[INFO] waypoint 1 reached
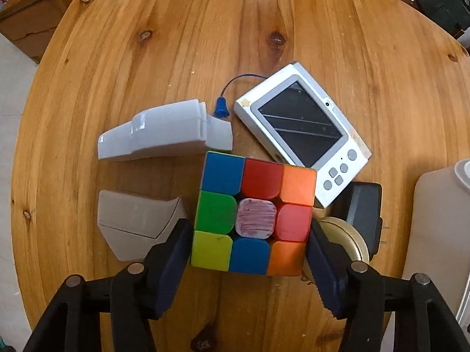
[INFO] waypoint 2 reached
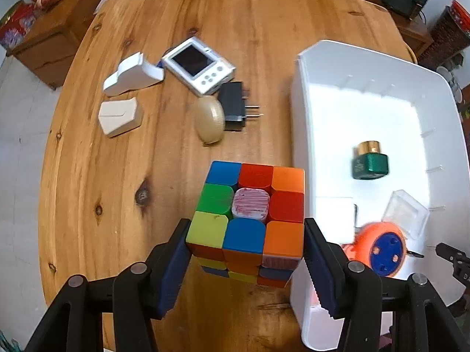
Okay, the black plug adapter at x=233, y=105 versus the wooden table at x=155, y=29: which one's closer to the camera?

the black plug adapter

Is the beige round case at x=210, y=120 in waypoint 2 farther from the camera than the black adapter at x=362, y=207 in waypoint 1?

yep

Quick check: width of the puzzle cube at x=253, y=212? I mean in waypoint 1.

about 53 mm

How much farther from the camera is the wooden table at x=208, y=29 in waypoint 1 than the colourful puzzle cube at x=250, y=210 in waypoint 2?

59 mm

